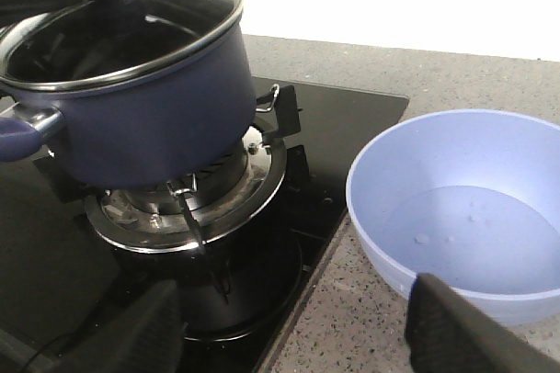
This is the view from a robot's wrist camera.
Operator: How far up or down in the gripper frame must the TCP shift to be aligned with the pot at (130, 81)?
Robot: 0.04 m up in the wrist view.
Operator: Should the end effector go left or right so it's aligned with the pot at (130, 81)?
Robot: Left, judging by the image.
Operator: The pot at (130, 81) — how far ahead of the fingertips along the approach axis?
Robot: 0.16 m along the approach axis.
